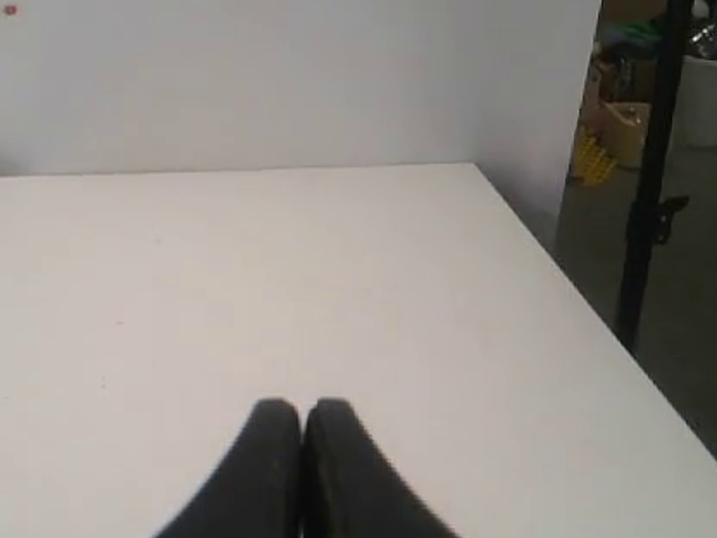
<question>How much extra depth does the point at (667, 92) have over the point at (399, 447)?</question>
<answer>348 millimetres</answer>
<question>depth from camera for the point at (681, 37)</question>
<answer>737 millimetres</answer>
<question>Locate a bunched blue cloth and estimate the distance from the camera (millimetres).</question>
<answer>I don't see the bunched blue cloth anywhere in the frame.</answer>
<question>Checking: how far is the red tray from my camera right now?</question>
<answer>I don't see a red tray.</answer>
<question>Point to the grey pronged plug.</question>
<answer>This image doesn't seem to have a grey pronged plug in it.</answer>
